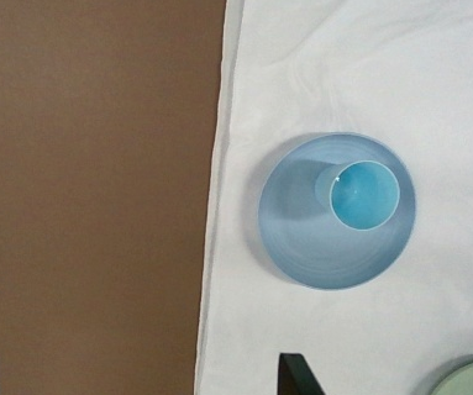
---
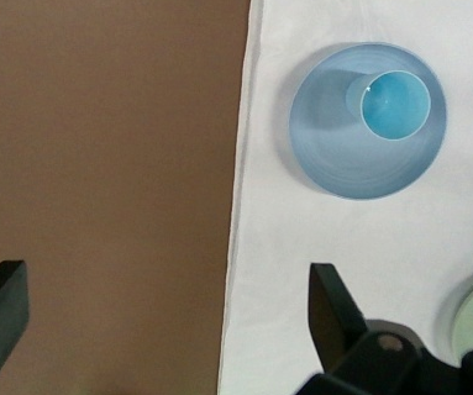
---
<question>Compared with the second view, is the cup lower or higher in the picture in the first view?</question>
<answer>lower</answer>
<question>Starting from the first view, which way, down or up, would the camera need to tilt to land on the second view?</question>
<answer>down</answer>
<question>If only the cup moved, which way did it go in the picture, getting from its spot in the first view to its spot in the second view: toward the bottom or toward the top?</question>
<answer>toward the top</answer>
